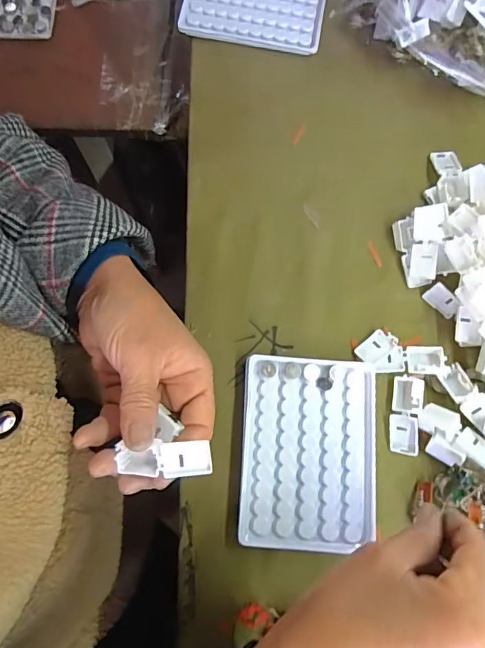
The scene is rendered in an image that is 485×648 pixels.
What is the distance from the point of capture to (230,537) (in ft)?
1.11

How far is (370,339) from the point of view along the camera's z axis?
1.185 ft

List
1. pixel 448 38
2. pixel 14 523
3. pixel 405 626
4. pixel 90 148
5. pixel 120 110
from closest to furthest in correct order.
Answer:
1. pixel 405 626
2. pixel 14 523
3. pixel 448 38
4. pixel 120 110
5. pixel 90 148

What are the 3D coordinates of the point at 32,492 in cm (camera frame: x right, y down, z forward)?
(-12.2, 9.8, 26.5)

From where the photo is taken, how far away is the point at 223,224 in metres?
0.38

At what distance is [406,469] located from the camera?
348 millimetres

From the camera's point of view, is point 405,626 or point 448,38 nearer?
point 405,626

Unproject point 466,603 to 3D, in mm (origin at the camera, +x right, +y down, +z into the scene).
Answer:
(96, 120, 209)

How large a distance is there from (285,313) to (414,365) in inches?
4.13

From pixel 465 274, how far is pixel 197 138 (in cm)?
24.9

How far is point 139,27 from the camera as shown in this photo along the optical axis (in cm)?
45.6

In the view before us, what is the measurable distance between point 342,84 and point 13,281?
12.73 inches

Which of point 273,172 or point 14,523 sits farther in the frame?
point 273,172

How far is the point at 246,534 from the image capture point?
12.83 inches

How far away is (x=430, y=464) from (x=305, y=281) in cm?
16.6

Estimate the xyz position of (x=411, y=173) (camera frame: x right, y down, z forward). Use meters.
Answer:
(0.145, -0.130, 0.390)

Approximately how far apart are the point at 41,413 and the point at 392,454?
9.81 inches

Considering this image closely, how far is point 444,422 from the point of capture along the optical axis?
339 mm

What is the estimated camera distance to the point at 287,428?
1.111 feet

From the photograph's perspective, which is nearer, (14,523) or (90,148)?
(14,523)

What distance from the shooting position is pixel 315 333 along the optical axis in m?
0.37

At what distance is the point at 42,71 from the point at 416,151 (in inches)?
15.13

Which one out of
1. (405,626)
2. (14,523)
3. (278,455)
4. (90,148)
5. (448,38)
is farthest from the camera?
(90,148)
